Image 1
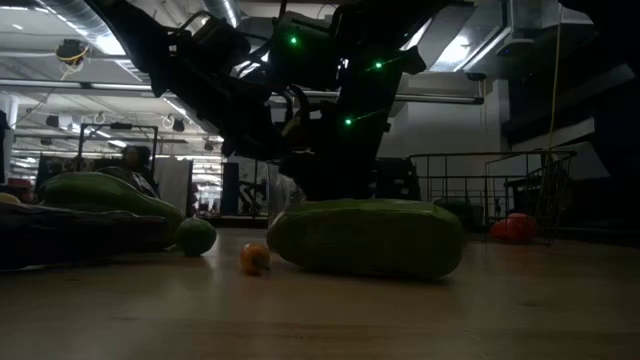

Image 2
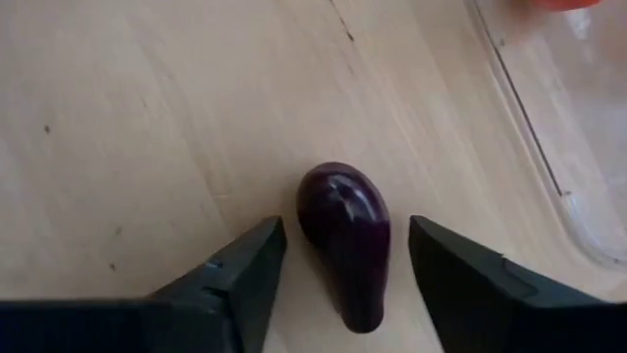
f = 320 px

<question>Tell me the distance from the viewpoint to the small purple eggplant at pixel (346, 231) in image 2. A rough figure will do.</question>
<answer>4 inches</answer>
